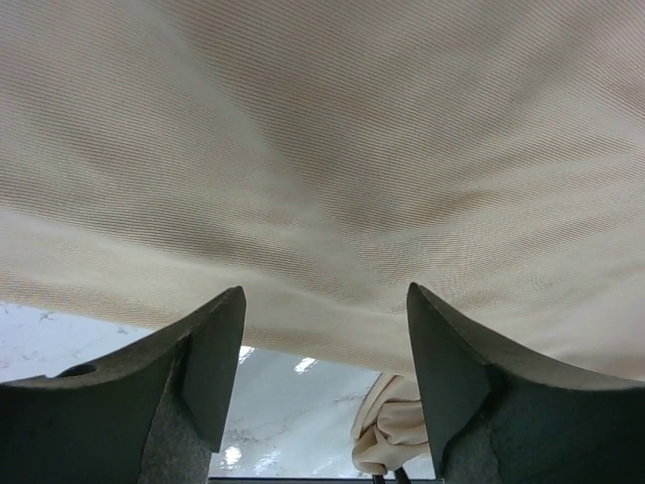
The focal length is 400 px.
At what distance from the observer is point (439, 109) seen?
14.3 centimetres

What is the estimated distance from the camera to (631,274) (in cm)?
25.4

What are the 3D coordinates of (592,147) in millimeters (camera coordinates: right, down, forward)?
(116, -42, 171)

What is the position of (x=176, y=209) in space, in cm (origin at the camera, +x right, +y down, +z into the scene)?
(-5.6, -1.3, 14.6)

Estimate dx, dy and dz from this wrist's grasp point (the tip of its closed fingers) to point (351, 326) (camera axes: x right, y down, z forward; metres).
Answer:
(0.014, 0.027, 0.069)

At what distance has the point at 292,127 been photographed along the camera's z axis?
13.5 centimetres

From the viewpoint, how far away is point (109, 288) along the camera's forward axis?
0.543 feet

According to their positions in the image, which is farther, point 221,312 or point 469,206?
point 469,206

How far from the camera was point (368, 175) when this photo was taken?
0.508 ft

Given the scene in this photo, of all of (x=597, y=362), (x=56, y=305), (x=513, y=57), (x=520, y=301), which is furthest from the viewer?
(x=597, y=362)

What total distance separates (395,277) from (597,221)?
0.114 meters

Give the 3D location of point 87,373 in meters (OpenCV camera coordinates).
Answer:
(-0.042, 0.023, 0.068)

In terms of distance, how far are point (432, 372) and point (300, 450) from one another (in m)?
0.274

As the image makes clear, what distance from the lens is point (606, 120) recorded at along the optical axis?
163 millimetres

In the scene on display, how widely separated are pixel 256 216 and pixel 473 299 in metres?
0.142

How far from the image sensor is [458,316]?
0.110m

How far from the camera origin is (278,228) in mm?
161

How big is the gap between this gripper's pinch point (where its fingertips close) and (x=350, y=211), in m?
0.036

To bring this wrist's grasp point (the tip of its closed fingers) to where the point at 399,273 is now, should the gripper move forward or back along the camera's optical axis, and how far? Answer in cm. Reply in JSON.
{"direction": "forward", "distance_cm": 4.7}

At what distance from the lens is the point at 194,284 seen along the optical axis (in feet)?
0.568

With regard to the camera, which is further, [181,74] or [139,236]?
[139,236]

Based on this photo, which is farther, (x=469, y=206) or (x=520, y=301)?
(x=520, y=301)

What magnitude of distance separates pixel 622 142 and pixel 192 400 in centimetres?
19.9

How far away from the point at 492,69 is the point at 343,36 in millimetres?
55

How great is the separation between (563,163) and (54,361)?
25.6 cm

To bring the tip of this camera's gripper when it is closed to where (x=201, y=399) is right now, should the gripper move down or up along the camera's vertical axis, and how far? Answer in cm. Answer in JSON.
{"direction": "down", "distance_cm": 2.0}

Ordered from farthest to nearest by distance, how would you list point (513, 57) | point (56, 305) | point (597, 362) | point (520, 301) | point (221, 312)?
point (597, 362) → point (520, 301) → point (56, 305) → point (513, 57) → point (221, 312)
